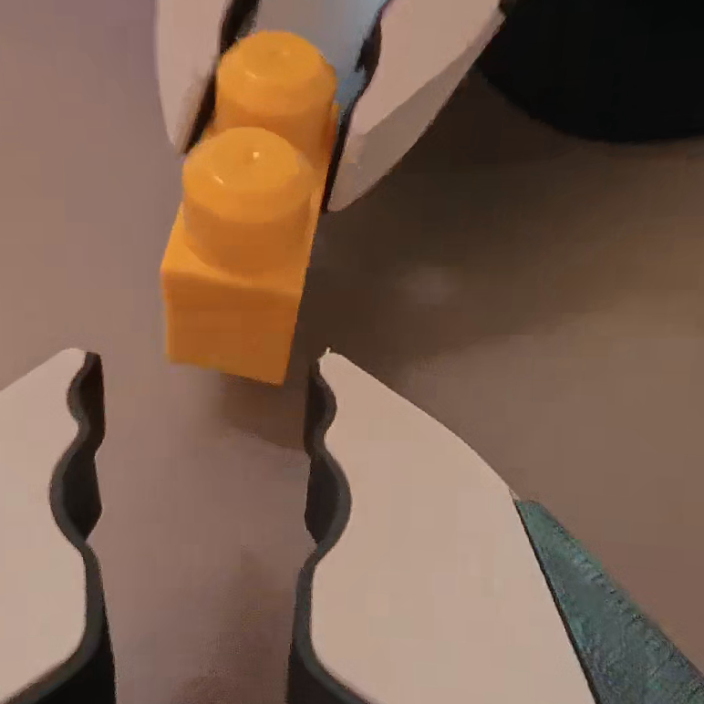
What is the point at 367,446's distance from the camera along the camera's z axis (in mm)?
103

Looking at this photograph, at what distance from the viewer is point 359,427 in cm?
10.7

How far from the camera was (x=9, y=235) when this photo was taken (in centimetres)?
23.1

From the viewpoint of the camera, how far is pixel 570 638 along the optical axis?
0.08 meters

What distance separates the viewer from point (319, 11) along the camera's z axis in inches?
12.70

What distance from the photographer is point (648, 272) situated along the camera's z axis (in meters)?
0.26

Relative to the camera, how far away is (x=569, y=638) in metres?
0.08
